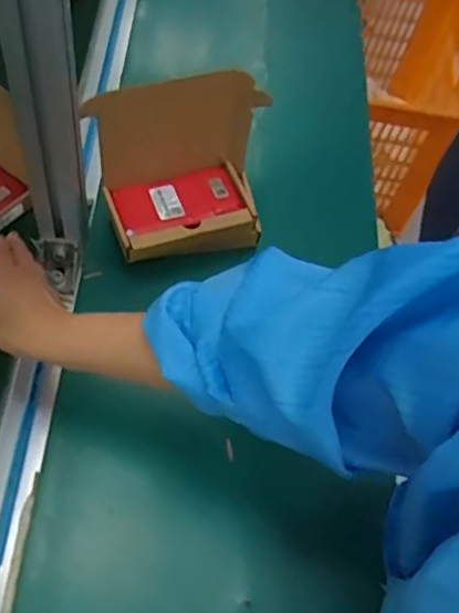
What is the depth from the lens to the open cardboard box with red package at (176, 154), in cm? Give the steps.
Opposite edges: (82, 105), (271, 103)
Real span across the line of sight ≈ 18.2 cm
Span in pixels = sqrt((271 - 82)^2 + (105 - 103)^2) = 189 px
Focal length ≈ 640 px
Depth = focal length * real span / span in pixels = 640 * 18.2 / 189 = 61.6 cm
